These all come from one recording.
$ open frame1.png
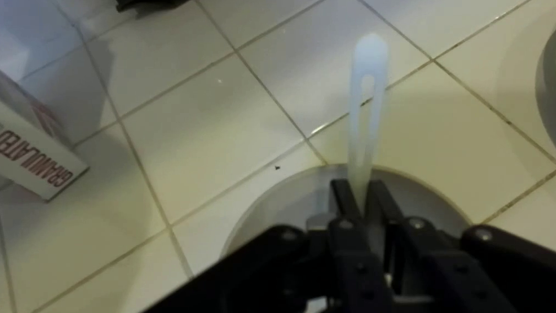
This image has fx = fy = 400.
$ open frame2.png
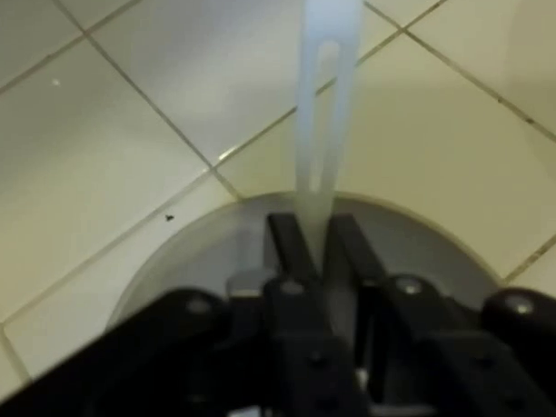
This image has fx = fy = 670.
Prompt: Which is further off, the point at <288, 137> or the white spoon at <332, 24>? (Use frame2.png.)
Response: The more distant is the point at <288, 137>.

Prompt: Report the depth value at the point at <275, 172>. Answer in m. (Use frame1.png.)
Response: Roughly 0.281 meters.

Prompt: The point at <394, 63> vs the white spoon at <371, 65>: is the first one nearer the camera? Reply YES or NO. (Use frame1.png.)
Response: NO

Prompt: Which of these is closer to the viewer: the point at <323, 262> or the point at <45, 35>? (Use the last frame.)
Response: The point at <323, 262>, I think.

